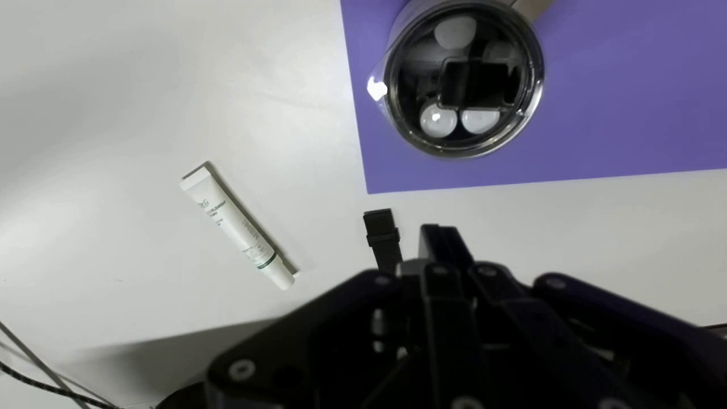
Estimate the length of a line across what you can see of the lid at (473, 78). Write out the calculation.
True size ≈ 8.3 cm
Edges: (383, 78), (543, 78)
Size in pixels = 543 − 383 = 160 px
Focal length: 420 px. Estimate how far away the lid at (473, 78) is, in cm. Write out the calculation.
Distance = focal length × true size ÷ size in pixels = 420 × 8.3 ÷ 160 = 21.8 cm
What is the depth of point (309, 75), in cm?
32.0
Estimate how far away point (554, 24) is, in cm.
28.9
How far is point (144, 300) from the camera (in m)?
0.464
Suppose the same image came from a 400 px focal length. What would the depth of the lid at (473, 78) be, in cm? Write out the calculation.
Distance = focal length × true size ÷ size in pixels = 400 × 8.3 ÷ 160 = 20.8 cm
